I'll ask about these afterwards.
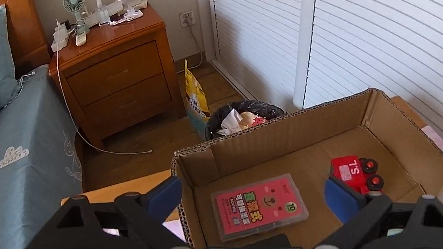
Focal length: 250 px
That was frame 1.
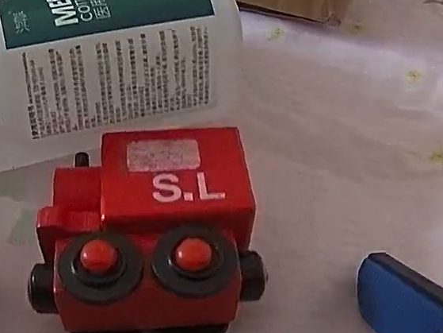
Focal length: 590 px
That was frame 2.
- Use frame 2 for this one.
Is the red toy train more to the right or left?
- Left
